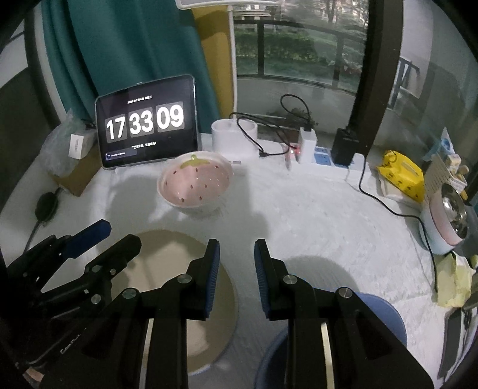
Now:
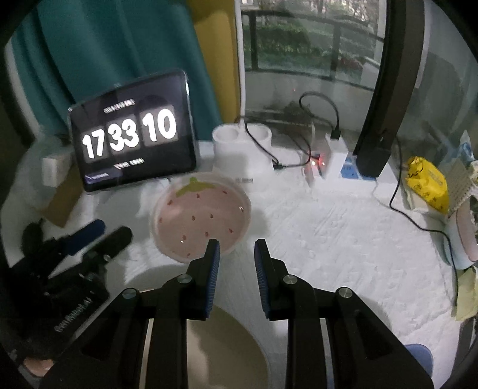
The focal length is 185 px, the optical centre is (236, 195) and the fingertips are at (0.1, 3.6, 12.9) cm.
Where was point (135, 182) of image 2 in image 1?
[147, 160]
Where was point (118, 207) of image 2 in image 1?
[131, 179]
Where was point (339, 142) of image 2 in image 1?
[311, 133]
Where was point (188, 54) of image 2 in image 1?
[196, 63]
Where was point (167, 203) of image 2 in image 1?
[172, 172]
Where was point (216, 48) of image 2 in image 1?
[217, 59]
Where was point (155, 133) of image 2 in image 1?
[166, 122]
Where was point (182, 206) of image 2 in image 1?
[184, 176]
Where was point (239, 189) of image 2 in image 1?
[228, 165]
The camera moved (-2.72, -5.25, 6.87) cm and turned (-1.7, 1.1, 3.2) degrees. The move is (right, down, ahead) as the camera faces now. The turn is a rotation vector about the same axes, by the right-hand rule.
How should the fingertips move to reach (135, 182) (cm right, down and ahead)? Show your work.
Match in image 1: (147, 160)
Lens distortion: too large to triangulate
Depth by eye: about 29.5 cm
Right of the camera: about -18.1 cm
Down from the camera: about -2.4 cm
Offset = (right, down, depth) - fingertips = (-18.1, -2.4, 29.5) - (0.1, 3.6, 12.9) = (-18.2, -6.0, 16.6) cm
Would closing now pinch that exact spot? no
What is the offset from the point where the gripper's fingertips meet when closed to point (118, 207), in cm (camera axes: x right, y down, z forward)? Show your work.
Match in image 1: (131, 179)
Lens distortion: too large to triangulate
Depth by eye: about 27.6 cm
Right of the camera: about -20.8 cm
Down from the camera: about 2.1 cm
Offset = (right, down, depth) - fingertips = (-20.8, 2.1, 27.6) - (0.1, 3.6, 12.9) = (-20.9, -1.5, 14.7) cm
Would closing now pinch that exact spot? no
